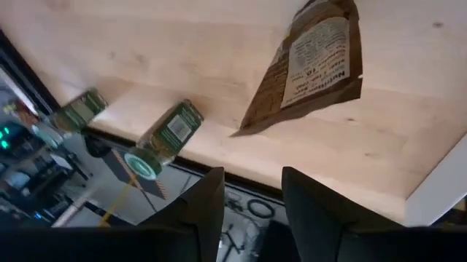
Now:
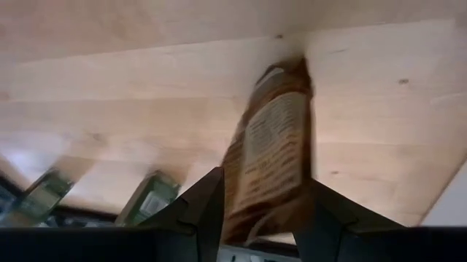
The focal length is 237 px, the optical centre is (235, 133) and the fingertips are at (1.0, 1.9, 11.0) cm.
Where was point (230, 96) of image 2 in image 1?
[271, 26]
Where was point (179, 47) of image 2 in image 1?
out of view
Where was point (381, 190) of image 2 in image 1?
[391, 144]
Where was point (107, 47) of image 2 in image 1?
out of view
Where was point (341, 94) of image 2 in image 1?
[377, 33]
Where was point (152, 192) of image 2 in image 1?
[179, 115]
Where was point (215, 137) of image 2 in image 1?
[245, 69]
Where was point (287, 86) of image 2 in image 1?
[331, 13]
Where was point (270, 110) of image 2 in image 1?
[315, 32]
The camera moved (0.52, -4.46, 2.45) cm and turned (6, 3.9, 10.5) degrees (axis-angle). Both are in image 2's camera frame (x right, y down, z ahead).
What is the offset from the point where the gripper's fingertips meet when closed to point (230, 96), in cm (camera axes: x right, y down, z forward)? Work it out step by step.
In image 1: (271, 26)
Lens distortion: small
Corrected for the turn = (271, 26) rotated by (-6, -3.9, -10.5) degrees = (237, 52)
Parallax in y = 52 - 96 = -44 px
Pixels from centre = 52 - 133 = -81 px
Depth = (focal length * move down - pixels from centre * move ahead) / parallax = (237 * (-4.46) - (-81) * 2.45) / (-44) = (-1057.02 - (-198.45)) / (-44) = -858.57 / (-44) = 19.5 cm
Right of the camera = (x - centre x) * depth / focal length = (230 - 235) * 19.5 / 237 = -0.4 cm
Down from the camera = (y - centre y) * depth / focal length = (96 - 133) * 19.5 / 237 = -3.0 cm
From the fingertips = (right, down, depth) - fingertips = (-0.4, -3.0, 19.5) - (1.0, 1.9, 11.0) = (-1.4, -4.9, 8.5) cm
Between the fingers? no
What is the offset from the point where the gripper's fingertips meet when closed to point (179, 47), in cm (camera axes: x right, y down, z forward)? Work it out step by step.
In image 1: out of view, so can't triangulate
Depth ~ 17.4 cm
Right of the camera = (x - centre x) * depth / focal length = (179 - 235) * 17.4 / 237 = -4.1 cm
Down from the camera = (y - centre y) * depth / focal length = (47 - 133) * 17.4 / 237 = -6.3 cm
From the fingertips = (right, down, depth) - fingertips = (-4.1, -6.3, 17.4) - (1.0, 1.9, 11.0) = (-5.1, -8.2, 6.4) cm
Between the fingers? no
